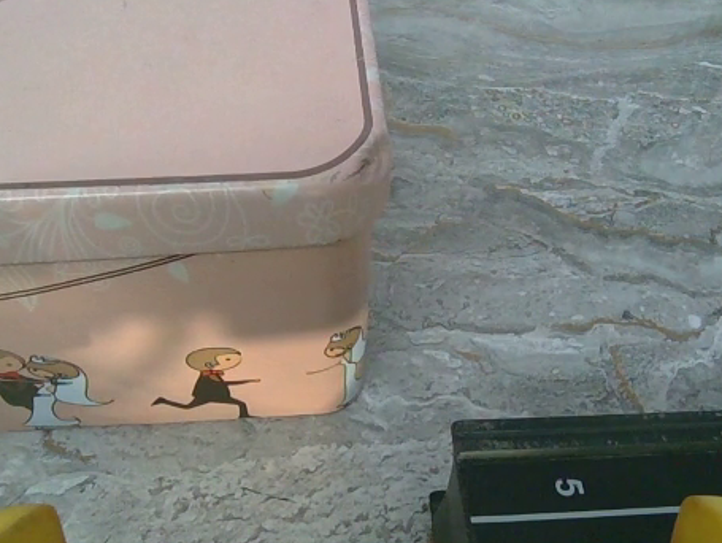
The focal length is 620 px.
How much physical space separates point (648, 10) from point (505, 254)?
196mm

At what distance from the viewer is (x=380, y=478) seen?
15.7 cm

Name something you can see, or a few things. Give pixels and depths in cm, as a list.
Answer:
- flat black board (616,496): 11.4 cm

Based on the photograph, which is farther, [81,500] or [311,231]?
[81,500]

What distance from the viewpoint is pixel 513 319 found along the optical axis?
191 mm

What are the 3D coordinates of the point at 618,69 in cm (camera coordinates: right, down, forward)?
(11.7, -9.2, 28.4)

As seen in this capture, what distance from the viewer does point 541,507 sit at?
112 mm

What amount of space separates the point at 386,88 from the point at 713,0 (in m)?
0.20

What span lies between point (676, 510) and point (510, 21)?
0.26 metres

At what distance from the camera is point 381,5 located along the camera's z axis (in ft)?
1.03

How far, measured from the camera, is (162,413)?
159mm

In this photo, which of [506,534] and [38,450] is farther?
[38,450]

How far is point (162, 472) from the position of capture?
0.513 feet

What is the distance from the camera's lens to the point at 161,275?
0.376 feet

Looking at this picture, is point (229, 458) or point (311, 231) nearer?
point (311, 231)

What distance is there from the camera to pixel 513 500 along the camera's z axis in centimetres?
11.3

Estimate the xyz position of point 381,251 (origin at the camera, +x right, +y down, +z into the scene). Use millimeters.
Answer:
(7, -6, 207)

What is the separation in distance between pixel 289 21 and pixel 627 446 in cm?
11.1
